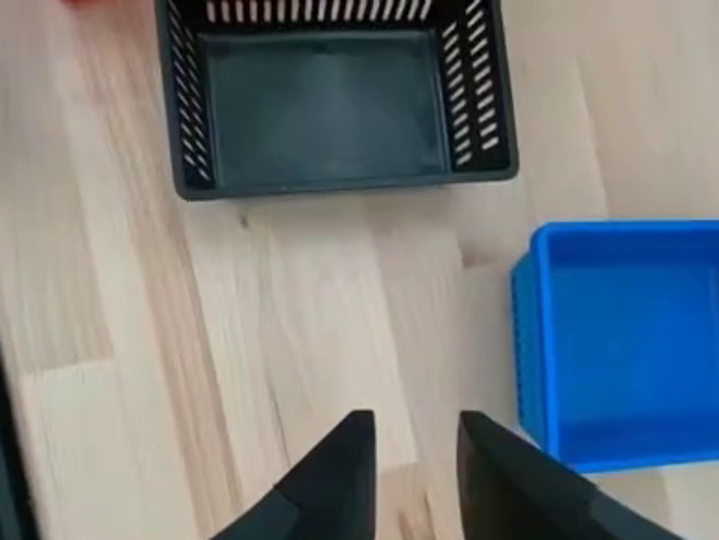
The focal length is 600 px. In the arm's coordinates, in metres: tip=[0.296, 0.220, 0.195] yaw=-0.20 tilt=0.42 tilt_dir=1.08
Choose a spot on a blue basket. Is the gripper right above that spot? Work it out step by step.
Blue basket: at (677, 343)
Where the gripper would land: (333, 386)
Offset right in the picture: about 0.204 m
Offset up in the picture: about 0.026 m
Picture right, in the arm's axes = (cos(yaw), sin(yaw)) = (cos(-0.20), sin(-0.20)) = (0.980, -0.199)
Picture up, in the arm's axes = (-sin(yaw), cos(yaw)) = (0.199, 0.980)
Move = offset right * picture right + offset up * picture up = 0.204 * (0.980, -0.199) + 0.026 * (0.199, 0.980) = (0.205, -0.015) m
Goal = tip + move = (0.296, 0.220) + (0.205, -0.015) = (0.501, 0.205) m
Distance to move = sqrt(0.205^2 + (-0.015)^2) = 0.206 m
Lined up (within 0.02 m)? 0.206 >= 0.02, so no
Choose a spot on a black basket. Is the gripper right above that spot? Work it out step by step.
Black basket: at (326, 93)
Where the gripper would land: (333, 386)
Offset right in the picture: about -0.006 m
Offset up in the picture: about 0.156 m
Picture right, in the arm's axes = (cos(yaw), sin(yaw)) = (cos(-0.20), sin(-0.20)) = (0.980, -0.199)
Picture up, in the arm's axes = (-sin(yaw), cos(yaw)) = (0.199, 0.980)
Move = offset right * picture right + offset up * picture up = -0.006 * (0.980, -0.199) + 0.156 * (0.199, 0.980) = (0.025, 0.154) m
Goal = tip + move = (0.296, 0.220) + (0.025, 0.154) = (0.321, 0.374) m
Distance to move = sqrt(0.025^2 + 0.154^2) = 0.156 m
Lined up (within 0.02 m)? 0.156 >= 0.02, so no
